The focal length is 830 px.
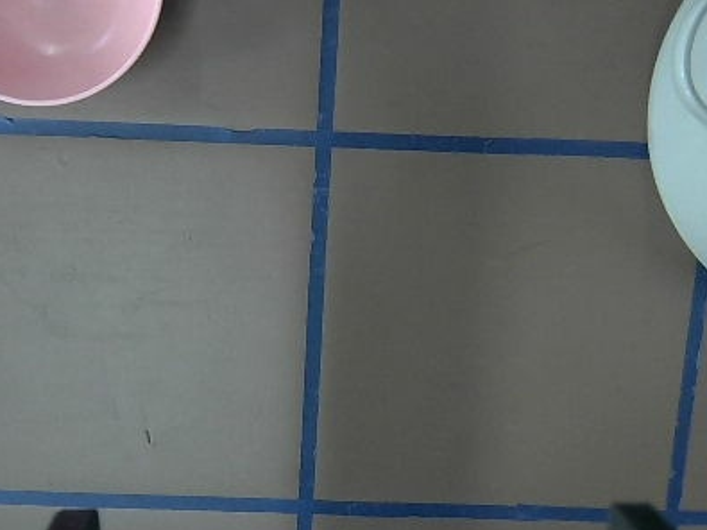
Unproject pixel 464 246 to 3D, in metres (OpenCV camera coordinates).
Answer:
(0.068, -0.012, 0.519)

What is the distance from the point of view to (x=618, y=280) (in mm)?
532

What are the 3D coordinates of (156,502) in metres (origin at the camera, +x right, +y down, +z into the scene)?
(-0.128, 0.154, 0.537)

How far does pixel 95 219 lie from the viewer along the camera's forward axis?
49.6 cm

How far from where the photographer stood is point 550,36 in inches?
19.57

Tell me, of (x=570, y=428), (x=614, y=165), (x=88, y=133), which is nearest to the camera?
(x=88, y=133)

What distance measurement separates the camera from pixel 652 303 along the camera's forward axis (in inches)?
21.14

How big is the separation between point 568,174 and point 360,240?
0.435ft

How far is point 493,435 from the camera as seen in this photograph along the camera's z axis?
21.52 inches

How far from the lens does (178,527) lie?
54.2cm

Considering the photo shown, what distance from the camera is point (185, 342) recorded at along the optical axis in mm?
517

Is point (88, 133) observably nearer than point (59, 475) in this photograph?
Yes

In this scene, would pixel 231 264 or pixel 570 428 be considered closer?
pixel 231 264

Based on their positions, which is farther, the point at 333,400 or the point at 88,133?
the point at 333,400

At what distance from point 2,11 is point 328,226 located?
22.9cm

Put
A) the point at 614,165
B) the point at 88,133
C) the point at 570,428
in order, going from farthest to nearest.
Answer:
the point at 570,428 > the point at 614,165 > the point at 88,133

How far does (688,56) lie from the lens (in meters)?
0.399

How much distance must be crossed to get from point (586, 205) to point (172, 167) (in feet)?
0.834

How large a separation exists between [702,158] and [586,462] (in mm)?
220

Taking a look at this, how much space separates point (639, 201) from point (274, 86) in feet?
0.769

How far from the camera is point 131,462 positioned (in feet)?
1.740

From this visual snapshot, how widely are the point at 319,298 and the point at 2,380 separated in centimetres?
20.7

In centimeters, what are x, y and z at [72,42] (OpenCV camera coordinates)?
(-16.3, -13.0, 46.5)
